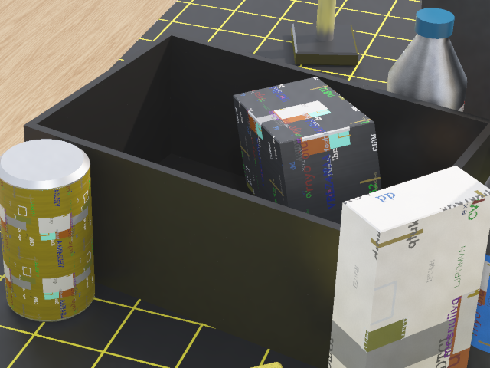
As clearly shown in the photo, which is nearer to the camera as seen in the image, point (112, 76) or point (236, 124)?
point (112, 76)

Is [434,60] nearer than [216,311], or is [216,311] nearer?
[216,311]

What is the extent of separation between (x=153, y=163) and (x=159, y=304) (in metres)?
0.118

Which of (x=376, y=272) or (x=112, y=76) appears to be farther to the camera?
(x=112, y=76)

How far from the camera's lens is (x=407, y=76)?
971 millimetres

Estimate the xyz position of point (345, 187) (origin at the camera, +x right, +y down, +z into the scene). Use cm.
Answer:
(7.2, 0.2, 87.2)

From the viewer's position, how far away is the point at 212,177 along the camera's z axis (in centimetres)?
108.0

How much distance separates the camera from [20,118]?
9.554 ft

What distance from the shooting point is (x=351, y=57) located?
127.8cm

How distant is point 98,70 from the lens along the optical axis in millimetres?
3141

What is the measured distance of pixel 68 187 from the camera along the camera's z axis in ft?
2.780

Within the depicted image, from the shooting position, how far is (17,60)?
10.416ft

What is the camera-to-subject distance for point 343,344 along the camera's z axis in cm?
77.7

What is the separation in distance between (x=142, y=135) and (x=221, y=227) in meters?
0.226

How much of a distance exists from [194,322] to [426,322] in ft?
0.673

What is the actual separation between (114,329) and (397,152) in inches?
10.65

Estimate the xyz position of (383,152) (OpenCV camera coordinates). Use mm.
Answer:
(113, -26, 996)
